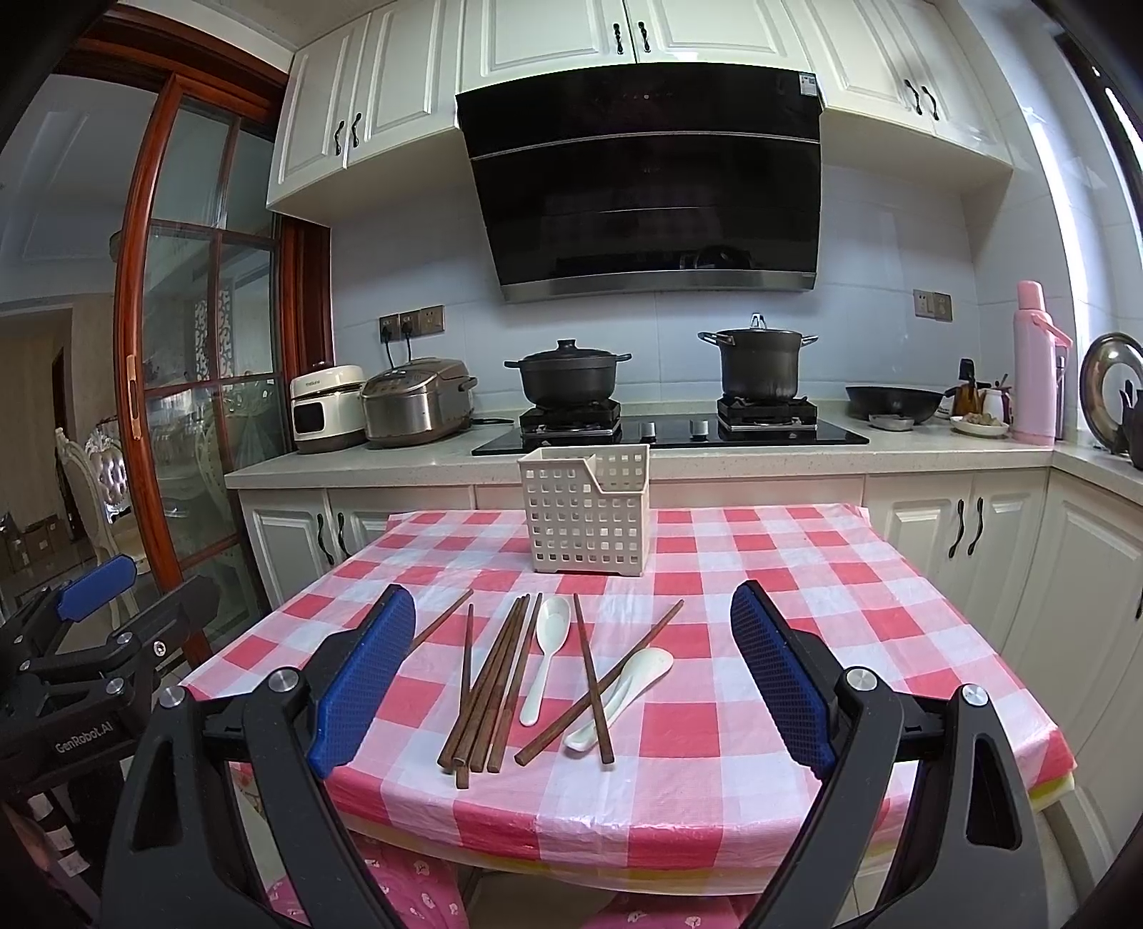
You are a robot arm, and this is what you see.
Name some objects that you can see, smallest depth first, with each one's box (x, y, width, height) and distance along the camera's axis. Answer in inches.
1. brown wooden chopstick: [467, 596, 62, 176]; 10.0 in
2. brown wooden chopstick: [514, 600, 170, 166]; 11.2 in
3. brown wooden chopstick: [486, 593, 57, 180]; 12.0 in
4. white spoon: [564, 647, 110, 105]; 13.4 in
5. white spoon: [519, 596, 52, 131]; 16.8 in
6. white plastic basket: [519, 444, 130, 132]; 20.3 in
7. black cooking pot: [698, 329, 120, 71]; 35.0 in
8. black frying pan: [847, 386, 97, 38]; 35.3 in
9. black range hood: [457, 63, 365, 238]; 35.7 in
10. black gas stove: [472, 397, 397, 58]; 36.1 in
11. black cooking pot: [504, 339, 128, 69]; 37.8 in
12. silver rice cooker: [361, 357, 116, 91]; 41.1 in

